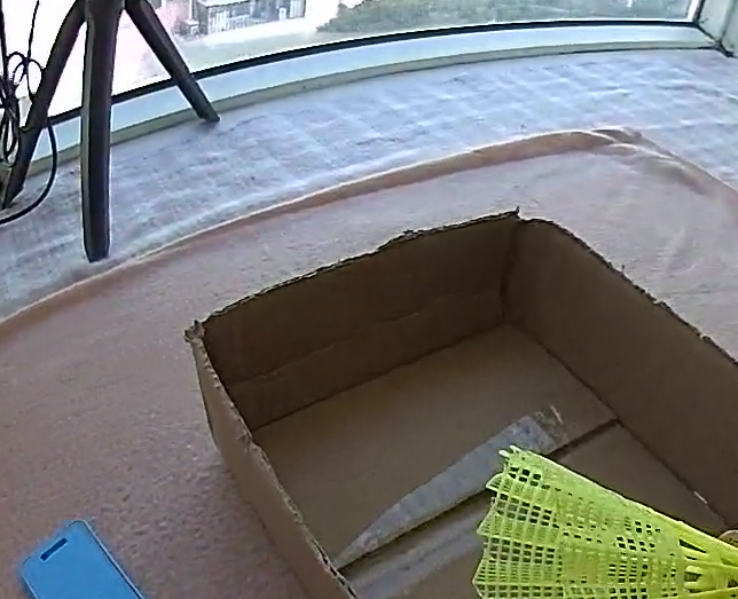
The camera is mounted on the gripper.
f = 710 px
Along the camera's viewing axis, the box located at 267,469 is 0.20m out.
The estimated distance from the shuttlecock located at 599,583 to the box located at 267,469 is 0.12m.
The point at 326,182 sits 0.48m from the camera.
